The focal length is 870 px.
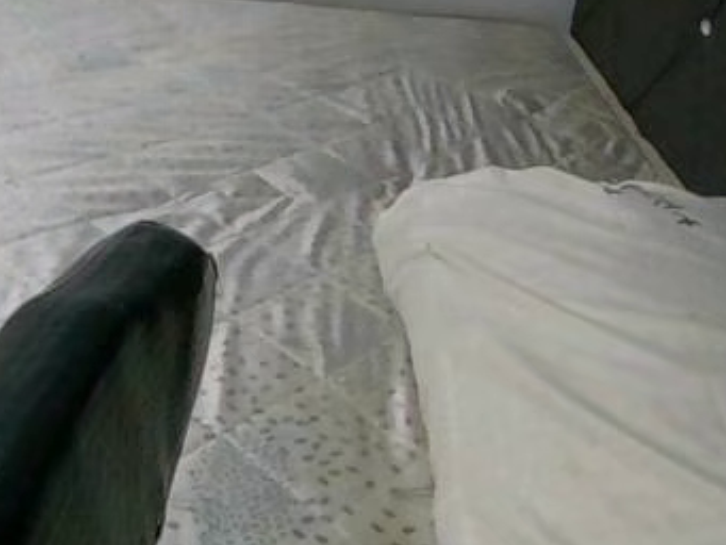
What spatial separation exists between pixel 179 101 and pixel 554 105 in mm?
489

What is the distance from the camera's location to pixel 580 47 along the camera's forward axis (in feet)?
4.383

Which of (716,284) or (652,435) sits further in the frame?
(716,284)

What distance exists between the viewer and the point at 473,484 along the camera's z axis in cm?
45.8

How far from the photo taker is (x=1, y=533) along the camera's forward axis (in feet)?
0.187

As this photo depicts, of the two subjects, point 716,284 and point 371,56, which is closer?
point 716,284

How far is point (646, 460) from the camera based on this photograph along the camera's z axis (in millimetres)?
416

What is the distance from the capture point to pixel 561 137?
106.9 centimetres

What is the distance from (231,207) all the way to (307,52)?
1.399 feet

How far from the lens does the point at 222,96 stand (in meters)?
1.056

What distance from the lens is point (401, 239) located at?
70.4 centimetres

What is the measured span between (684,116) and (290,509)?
2.308ft

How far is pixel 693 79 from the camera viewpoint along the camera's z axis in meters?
0.986

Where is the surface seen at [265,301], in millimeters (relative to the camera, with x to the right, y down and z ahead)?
(-81, 24, 740)

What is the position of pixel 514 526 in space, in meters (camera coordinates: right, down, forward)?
(0.075, 0.124, 0.423)

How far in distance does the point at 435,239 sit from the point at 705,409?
0.266 meters

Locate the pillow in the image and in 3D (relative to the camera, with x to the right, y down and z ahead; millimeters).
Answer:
[624,414], at (136, 73, 441)

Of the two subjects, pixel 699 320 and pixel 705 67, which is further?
pixel 705 67
